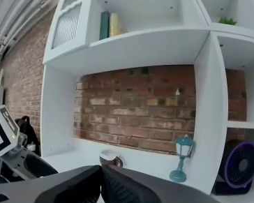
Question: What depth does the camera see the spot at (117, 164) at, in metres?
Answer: about 0.443 m

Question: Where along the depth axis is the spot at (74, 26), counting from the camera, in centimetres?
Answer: about 41.3 cm

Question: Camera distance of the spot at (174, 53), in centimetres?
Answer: about 42.9 cm

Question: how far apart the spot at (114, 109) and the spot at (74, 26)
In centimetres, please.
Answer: about 51.3 cm

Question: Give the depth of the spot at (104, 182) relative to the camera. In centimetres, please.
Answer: about 8.6 cm

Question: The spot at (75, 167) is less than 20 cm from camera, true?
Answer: no

